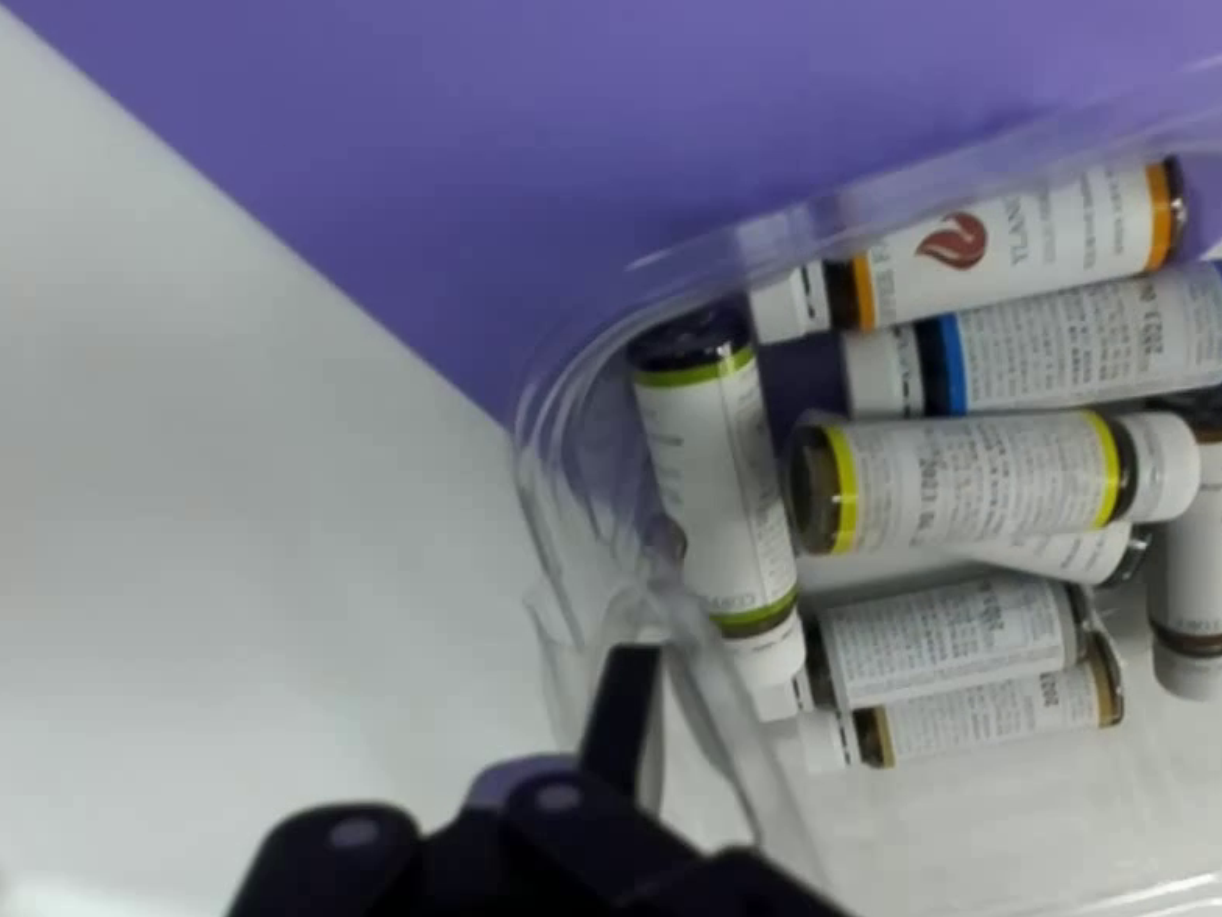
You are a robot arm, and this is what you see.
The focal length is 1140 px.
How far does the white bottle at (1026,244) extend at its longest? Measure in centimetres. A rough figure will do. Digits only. 8
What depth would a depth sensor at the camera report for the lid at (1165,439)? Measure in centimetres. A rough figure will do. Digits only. 22
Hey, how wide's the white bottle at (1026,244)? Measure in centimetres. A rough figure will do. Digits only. 2
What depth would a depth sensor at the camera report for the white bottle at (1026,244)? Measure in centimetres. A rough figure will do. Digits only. 21
